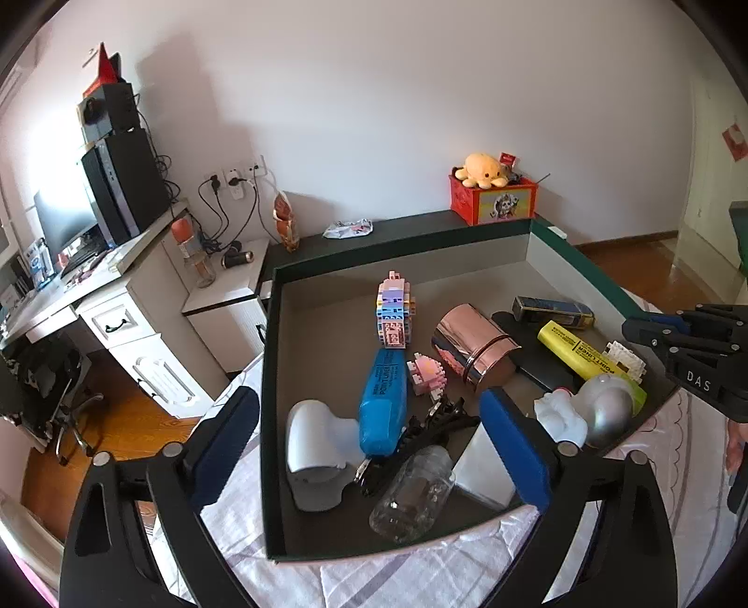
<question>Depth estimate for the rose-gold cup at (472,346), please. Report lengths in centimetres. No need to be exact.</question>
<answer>Its depth is about 17 cm.</answer>
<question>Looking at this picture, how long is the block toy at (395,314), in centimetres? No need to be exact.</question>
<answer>Best guess, 6 cm.</answer>
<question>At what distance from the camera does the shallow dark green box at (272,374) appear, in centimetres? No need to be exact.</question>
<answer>The depth is 17 cm.</answer>
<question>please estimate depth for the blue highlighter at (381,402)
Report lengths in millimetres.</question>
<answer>The blue highlighter at (381,402) sits about 148 mm away.</answer>
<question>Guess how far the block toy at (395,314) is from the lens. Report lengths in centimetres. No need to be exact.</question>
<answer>Its depth is about 20 cm.</answer>
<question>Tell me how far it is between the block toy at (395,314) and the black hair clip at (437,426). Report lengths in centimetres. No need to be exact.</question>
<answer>Somewhere around 8 cm.</answer>
